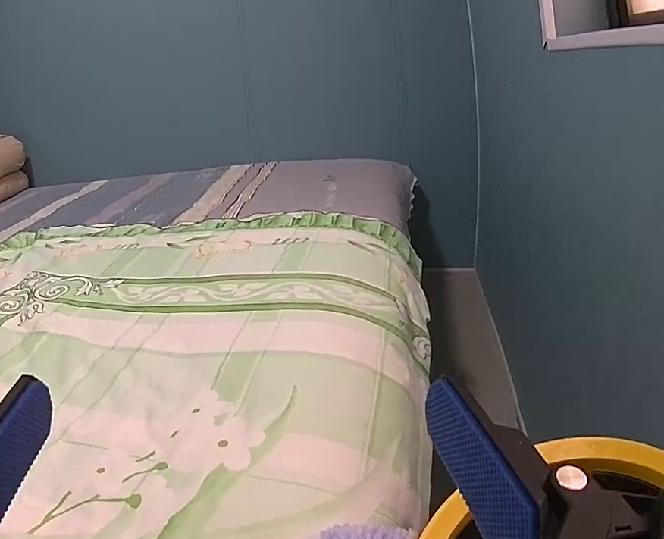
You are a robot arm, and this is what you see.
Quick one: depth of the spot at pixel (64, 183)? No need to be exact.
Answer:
2.0 metres
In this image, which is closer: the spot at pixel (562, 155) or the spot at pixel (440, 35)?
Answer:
The spot at pixel (562, 155)
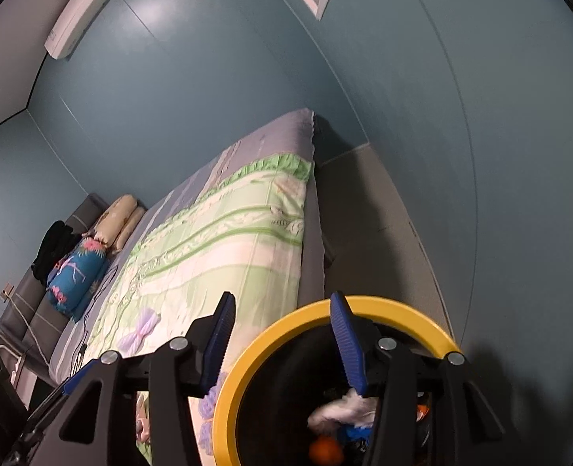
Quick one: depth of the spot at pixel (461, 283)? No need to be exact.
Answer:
0.4 metres
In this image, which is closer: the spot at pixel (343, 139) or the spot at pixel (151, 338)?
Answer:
The spot at pixel (151, 338)
